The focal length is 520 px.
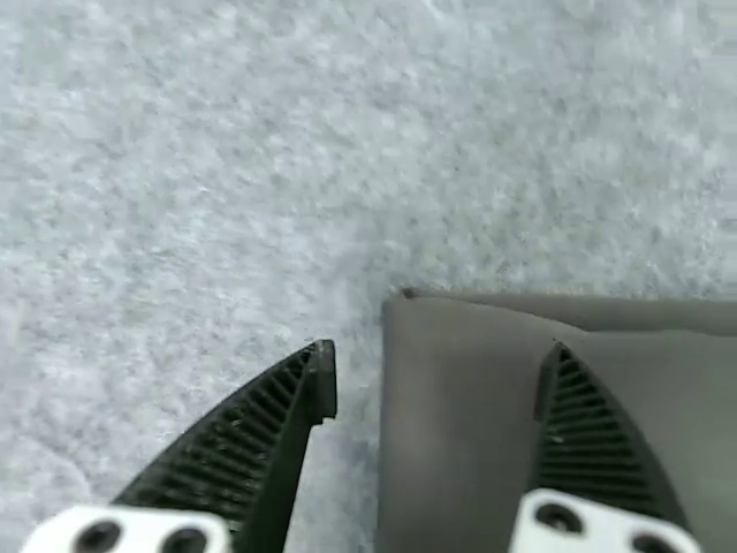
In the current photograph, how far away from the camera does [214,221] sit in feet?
0.461

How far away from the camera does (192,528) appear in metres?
0.071

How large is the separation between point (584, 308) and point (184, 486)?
0.121 m

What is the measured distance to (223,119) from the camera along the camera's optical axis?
0.138 meters

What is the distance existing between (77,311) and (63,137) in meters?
0.045

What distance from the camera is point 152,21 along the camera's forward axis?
133 millimetres

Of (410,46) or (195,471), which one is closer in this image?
(195,471)

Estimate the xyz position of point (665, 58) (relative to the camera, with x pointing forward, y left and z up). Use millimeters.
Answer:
(151, -89, 61)

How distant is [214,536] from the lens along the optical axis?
7.0 centimetres

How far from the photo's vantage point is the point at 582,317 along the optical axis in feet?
0.507

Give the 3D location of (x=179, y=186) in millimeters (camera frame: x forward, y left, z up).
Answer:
(138, 46, 22)

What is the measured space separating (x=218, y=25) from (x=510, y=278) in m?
0.105

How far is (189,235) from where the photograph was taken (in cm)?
14.0

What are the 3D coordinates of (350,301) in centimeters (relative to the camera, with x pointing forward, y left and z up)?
(14.7, 0.1, -0.9)

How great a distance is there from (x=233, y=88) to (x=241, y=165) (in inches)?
0.78

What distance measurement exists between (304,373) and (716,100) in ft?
0.471

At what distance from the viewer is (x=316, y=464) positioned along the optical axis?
0.497 ft

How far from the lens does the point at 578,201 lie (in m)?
0.152

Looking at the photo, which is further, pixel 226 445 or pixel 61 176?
pixel 61 176

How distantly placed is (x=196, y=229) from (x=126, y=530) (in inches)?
3.32

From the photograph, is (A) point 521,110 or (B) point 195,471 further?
(A) point 521,110
